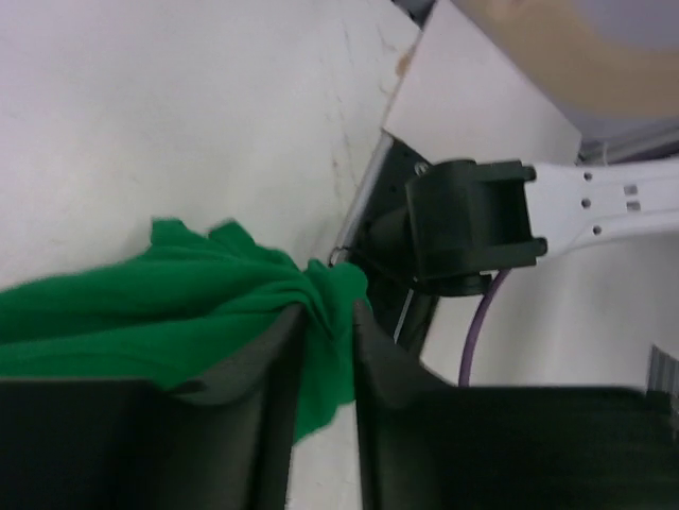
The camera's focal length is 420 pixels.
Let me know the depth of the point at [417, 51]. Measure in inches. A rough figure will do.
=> 17 inches
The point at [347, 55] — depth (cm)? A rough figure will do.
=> 40 centimetres
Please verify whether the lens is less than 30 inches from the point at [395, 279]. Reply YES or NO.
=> YES
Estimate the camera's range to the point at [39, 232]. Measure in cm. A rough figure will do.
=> 27 centimetres
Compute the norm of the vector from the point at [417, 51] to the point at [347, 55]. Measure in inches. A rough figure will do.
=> 3 inches
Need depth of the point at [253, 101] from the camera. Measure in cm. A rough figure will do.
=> 35 centimetres
